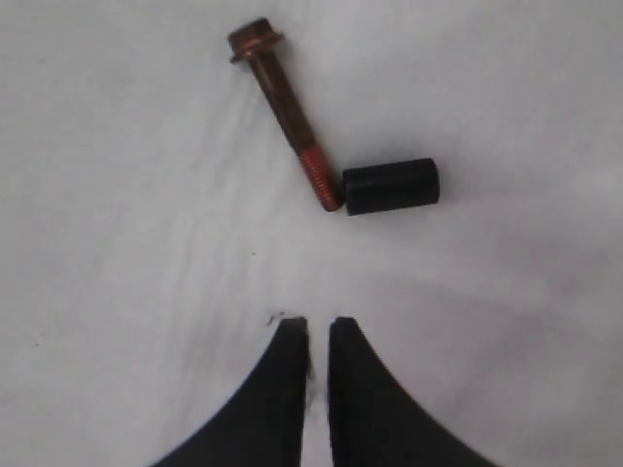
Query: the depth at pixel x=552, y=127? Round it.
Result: Around 19 centimeters.
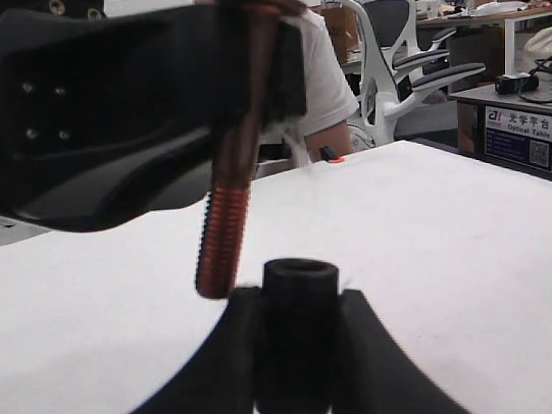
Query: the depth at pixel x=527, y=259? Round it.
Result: Around 38 centimeters.
